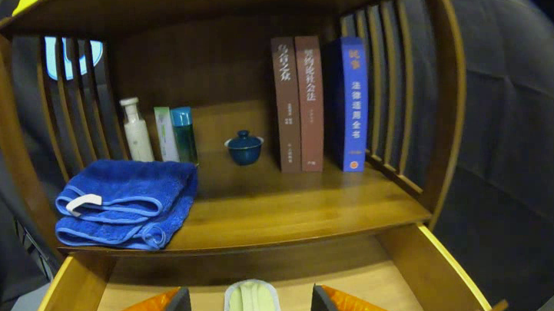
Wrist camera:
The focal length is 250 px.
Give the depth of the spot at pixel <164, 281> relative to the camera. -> 32 centimeters.
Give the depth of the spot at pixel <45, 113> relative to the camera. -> 26 centimeters.
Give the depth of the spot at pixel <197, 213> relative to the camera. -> 32 centimeters.
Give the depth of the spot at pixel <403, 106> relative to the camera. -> 34 centimeters.
